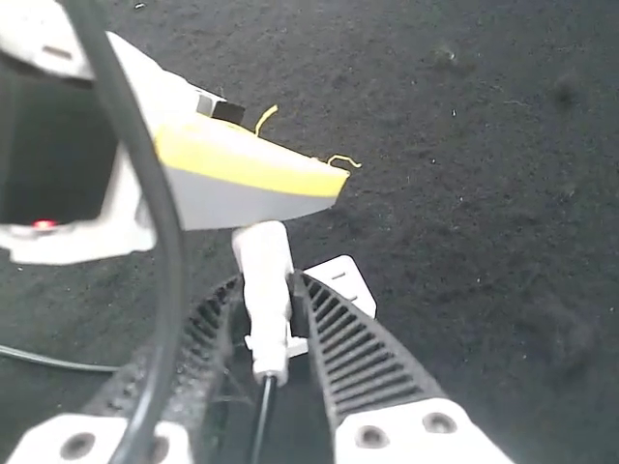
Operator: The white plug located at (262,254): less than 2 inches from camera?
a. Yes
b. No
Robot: b. No
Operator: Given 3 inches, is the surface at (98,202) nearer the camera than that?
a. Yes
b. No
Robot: b. No
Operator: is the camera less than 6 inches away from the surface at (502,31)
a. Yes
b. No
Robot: b. No
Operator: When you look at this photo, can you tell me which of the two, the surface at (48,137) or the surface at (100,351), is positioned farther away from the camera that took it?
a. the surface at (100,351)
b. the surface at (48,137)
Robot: a. the surface at (100,351)
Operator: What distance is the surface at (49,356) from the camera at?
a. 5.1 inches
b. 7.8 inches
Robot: b. 7.8 inches
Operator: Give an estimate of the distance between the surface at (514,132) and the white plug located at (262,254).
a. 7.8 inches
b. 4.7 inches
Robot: a. 7.8 inches
